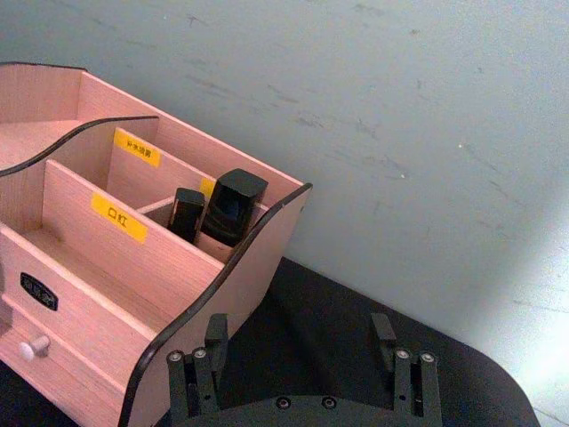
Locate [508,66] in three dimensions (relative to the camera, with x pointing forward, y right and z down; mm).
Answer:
(317, 206, -135)

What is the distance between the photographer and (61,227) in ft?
0.867

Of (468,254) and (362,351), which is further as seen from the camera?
(468,254)

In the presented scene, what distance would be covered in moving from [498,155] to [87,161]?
37.9cm

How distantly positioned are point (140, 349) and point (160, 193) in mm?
150

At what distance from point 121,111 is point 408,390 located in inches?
13.88

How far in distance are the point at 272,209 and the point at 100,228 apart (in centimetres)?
12.3

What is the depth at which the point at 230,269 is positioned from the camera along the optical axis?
20.7 centimetres

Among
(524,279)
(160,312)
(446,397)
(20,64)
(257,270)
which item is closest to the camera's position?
(160,312)

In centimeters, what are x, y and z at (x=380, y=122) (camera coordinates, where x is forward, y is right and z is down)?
(36.5, 10.2, -9.6)

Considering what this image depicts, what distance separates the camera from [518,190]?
351 mm

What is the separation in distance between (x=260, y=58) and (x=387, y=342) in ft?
1.071

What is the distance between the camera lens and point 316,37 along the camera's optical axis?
1.160 ft

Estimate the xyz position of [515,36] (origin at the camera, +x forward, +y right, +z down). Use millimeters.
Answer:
(307, 206, -157)

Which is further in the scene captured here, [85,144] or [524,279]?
[524,279]

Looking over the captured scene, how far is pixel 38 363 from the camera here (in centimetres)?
22.4

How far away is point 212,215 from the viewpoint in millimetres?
230

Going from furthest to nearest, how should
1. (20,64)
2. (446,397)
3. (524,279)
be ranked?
(524,279), (446,397), (20,64)

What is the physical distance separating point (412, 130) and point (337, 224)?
0.134 m

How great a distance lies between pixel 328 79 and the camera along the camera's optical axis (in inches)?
14.35

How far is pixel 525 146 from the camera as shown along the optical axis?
33.6 cm

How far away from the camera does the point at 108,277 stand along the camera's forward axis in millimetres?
256

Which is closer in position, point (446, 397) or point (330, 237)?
point (446, 397)
